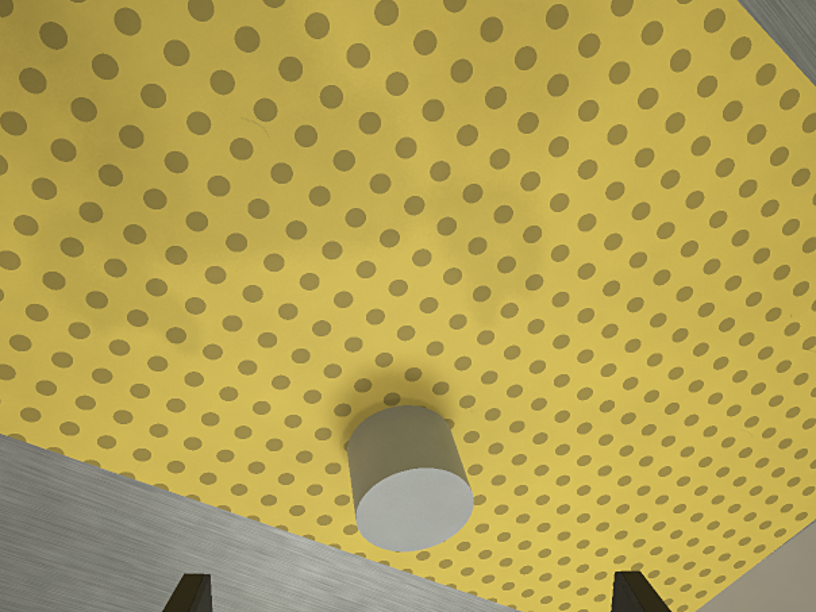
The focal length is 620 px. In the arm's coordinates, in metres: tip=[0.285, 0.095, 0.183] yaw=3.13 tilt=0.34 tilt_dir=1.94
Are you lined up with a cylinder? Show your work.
Cylinder: pixel (407, 480)
Where the gripper would land: (365, 356)
Gap right in the image ≈ 0.011 m
Gap up in the image ≈ -0.032 m
Image right, in the arm's axes = (cos(yaw), sin(yaw)) = (cos(3.13), sin(3.13)) = (-1.000, 0.012)
Image up, in the arm's axes = (-sin(yaw), cos(yaw)) = (-0.012, -1.000)
Move = gap right × image right + gap up × image up = 0.011 × (-1.000, 0.012) + (-0.032) × (-0.012, -1.000) = (-0.011, 0.032) m
Goal = tip + move = (0.285, 0.095) + (-0.011, 0.032) = (0.274, 0.127) m
Length of the move = √((-0.011)² + 0.032²) = 0.034 m
Lined up (within 0.02 m)? 0.034 ≥ 0.02, so no
